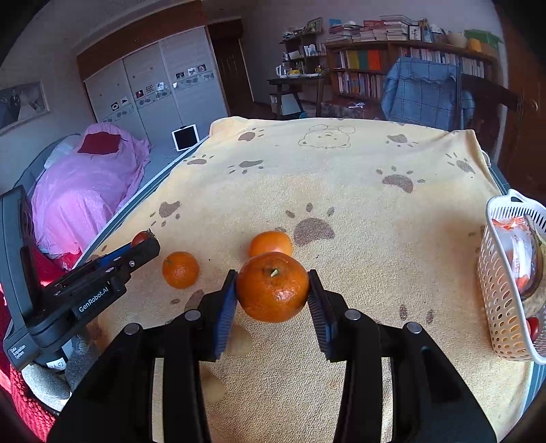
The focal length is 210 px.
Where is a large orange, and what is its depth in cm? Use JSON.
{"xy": [272, 285], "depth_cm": 9.7}
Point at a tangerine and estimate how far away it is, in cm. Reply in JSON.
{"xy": [272, 240], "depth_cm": 18.8}
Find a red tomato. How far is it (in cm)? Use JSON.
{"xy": [143, 235], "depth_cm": 17.8}
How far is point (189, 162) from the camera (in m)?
0.42
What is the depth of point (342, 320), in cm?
7.3
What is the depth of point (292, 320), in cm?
16.2
